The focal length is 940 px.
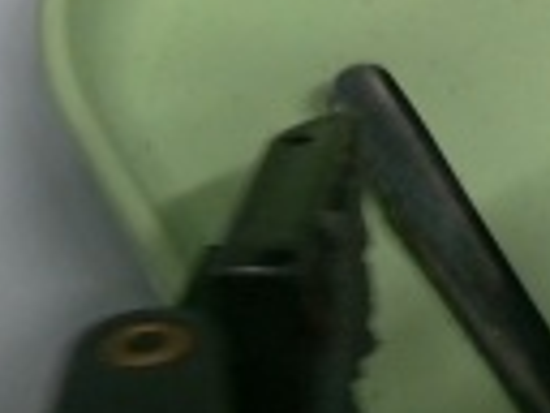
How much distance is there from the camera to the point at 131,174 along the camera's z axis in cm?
11.2

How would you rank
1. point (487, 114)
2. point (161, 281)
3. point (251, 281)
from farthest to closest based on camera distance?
point (487, 114) > point (161, 281) > point (251, 281)

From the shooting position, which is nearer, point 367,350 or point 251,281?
point 251,281

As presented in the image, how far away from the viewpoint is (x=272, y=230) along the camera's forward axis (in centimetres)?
7.8

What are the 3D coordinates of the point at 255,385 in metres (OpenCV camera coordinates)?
(-0.001, 0.014, 0.076)

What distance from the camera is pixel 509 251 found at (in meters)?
0.116

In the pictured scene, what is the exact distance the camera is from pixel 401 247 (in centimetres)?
11.6

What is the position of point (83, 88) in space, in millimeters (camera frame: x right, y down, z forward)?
(-21, -14, 112)

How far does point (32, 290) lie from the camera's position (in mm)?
113

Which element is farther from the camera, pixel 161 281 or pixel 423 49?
pixel 423 49

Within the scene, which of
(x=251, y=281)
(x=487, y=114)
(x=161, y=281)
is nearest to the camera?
(x=251, y=281)

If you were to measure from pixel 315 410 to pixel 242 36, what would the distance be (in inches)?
2.48

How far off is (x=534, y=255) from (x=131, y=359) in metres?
0.063

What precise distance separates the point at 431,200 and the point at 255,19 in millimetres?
35

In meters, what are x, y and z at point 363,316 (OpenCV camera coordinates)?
(0.009, 0.011, 0.092)

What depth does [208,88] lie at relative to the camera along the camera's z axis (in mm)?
122

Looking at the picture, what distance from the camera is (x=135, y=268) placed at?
0.377 feet

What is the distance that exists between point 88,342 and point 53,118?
0.056 m

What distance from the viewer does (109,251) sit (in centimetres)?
11.6

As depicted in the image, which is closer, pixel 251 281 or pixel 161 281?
pixel 251 281

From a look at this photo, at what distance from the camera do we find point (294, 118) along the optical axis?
121mm

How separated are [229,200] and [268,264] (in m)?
0.042

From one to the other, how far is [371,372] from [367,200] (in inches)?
0.83
